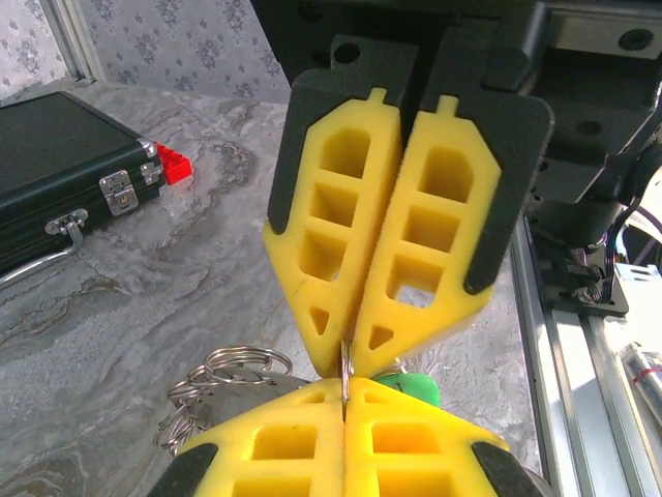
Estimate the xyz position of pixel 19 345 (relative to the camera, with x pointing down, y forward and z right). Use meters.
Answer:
(0.072, 0.302, -0.238)

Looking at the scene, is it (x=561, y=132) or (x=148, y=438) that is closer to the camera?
(x=561, y=132)

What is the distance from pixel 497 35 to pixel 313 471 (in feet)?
0.283

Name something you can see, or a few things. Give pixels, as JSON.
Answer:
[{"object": "keyring", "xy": [344, 364]}, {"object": "green key", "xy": [411, 386]}]

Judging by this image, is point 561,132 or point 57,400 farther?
point 57,400

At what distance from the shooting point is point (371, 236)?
0.090m

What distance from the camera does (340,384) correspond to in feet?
0.280

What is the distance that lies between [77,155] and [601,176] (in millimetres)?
448

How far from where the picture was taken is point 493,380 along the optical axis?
0.294 metres

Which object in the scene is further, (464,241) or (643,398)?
(643,398)

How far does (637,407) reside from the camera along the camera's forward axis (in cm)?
28.1

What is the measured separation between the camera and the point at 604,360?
30.9cm

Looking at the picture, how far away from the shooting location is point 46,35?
2.205 ft

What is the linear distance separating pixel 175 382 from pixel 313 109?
0.254 m

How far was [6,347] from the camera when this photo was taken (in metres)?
0.301

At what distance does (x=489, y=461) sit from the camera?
5.8 centimetres

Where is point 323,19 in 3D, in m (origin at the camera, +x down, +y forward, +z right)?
(-0.056, 0.098, -0.003)

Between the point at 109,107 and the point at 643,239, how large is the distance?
2.338 ft
